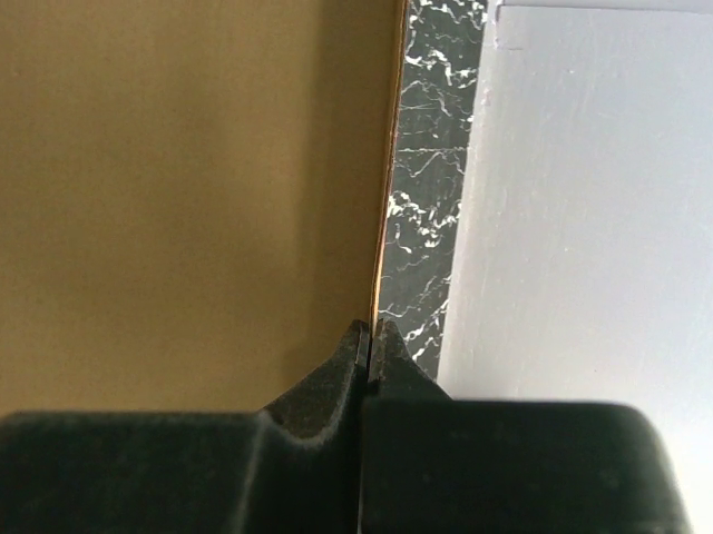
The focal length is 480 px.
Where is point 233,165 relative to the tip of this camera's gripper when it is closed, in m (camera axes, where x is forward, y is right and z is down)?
(0.005, -0.043, -0.051)

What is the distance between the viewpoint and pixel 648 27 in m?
0.451

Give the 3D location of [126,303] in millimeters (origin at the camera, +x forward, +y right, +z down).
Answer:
(162, -74, 12)

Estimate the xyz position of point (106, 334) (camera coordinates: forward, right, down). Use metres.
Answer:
(0.164, -0.081, 0.022)

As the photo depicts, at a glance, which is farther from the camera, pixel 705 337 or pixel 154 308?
pixel 705 337

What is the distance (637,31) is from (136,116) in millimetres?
499

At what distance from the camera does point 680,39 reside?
0.439 metres

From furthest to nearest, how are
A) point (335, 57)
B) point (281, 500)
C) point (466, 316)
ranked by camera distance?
point (466, 316), point (335, 57), point (281, 500)

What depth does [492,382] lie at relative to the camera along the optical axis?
25.10 inches

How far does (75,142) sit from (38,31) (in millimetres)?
34

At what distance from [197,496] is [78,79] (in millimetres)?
160

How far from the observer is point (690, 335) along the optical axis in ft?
1.602

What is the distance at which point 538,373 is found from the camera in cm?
59.8

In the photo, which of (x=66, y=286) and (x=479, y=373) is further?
(x=479, y=373)

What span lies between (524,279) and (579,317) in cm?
7.9

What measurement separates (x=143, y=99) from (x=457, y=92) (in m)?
0.407

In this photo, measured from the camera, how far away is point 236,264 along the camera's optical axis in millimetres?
158

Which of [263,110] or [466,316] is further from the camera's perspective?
[466,316]

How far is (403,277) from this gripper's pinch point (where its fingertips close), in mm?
353

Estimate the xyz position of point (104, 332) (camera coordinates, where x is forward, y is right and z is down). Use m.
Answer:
(0.163, -0.082, 0.021)

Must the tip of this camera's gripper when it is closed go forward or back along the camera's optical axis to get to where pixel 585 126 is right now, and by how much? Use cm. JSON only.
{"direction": "forward", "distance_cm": 35.5}

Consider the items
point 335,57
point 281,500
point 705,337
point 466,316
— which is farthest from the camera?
point 466,316

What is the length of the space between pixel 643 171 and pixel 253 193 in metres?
0.473

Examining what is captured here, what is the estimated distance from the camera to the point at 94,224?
0.519 ft

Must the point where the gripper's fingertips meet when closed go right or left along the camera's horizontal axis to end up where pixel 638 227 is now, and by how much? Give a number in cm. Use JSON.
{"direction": "right", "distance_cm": 30.0}

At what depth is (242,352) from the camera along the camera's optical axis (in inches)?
6.38

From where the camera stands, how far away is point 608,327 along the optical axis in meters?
0.536
